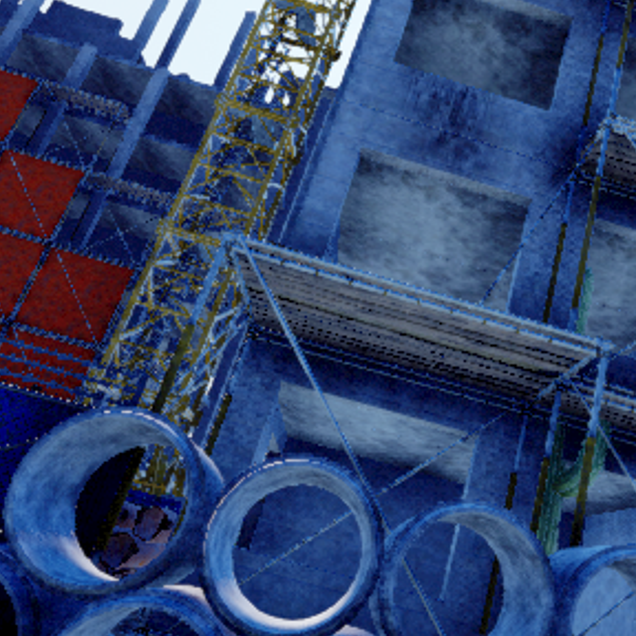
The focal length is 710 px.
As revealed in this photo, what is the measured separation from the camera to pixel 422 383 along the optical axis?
9.85 meters

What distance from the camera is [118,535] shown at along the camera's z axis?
10325mm

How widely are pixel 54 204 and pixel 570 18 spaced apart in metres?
28.6

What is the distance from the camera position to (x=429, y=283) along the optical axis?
16735 mm

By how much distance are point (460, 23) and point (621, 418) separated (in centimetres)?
903

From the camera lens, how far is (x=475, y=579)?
9240mm

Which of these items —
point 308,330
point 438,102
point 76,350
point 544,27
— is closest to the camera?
point 308,330

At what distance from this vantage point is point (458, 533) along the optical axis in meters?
9.43

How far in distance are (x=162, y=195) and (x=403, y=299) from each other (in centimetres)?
3089

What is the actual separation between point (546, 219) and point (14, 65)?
42.1 metres

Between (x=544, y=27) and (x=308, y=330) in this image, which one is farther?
(x=544, y=27)

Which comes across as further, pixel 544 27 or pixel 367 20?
pixel 544 27

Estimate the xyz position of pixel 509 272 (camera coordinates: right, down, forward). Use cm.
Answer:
(420, -100, 1483)

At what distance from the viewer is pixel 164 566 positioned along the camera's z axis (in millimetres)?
4953

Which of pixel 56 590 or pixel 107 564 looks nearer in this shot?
pixel 56 590

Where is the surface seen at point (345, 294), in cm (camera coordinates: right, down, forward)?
(36, -27, 798)

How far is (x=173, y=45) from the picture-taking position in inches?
1993

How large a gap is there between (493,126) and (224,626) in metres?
9.12

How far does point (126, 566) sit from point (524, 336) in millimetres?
6633

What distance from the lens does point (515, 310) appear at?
10432mm

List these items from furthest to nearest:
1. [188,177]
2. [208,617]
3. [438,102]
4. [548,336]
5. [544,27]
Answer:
[188,177]
[544,27]
[438,102]
[548,336]
[208,617]

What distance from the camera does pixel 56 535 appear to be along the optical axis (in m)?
5.66

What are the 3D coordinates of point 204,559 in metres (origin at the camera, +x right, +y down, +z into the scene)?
(-0.68, 1.57, 4.90)
